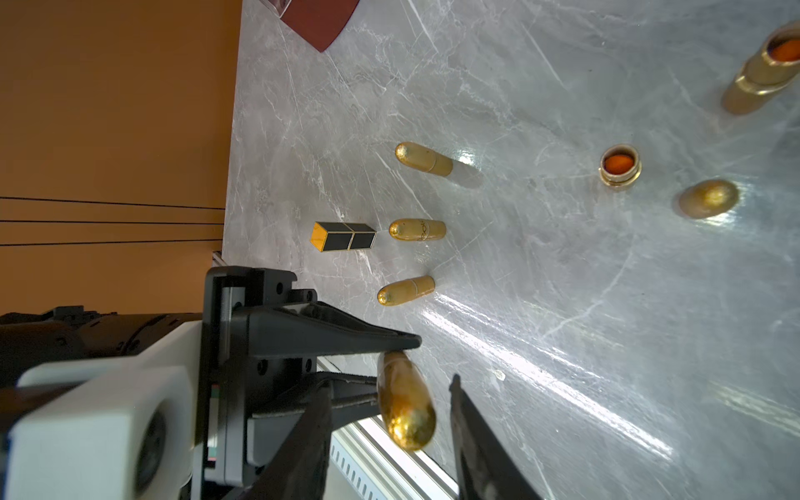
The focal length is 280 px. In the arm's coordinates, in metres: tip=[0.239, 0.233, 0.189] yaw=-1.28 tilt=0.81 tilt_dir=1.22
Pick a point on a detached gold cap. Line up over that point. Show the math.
Detached gold cap: pixel (401, 292)
Going straight down, the gripper lands at: (396, 402)
Error right in the picture ≈ -0.092 m
Error up in the picture ≈ 0.009 m
Picture right, in the arm's axes = (cos(yaw), sin(yaw)) = (cos(-1.28), sin(-1.28)) = (0.287, -0.958)
Picture up, in the arm's axes = (-sin(yaw), cos(yaw)) = (0.958, 0.287)
Move = error right × picture right + error up × picture up = -0.092 × (0.287, -0.958) + 0.009 × (0.958, 0.287) = (-0.018, 0.091) m
Goal = tip + move = (0.239, 0.233) + (-0.018, 0.091) = (0.221, 0.324) m
Distance to move = √((-0.018)² + 0.091²) = 0.093 m
Already lined up (within 0.02 m)? 0.093 ≥ 0.02, so no
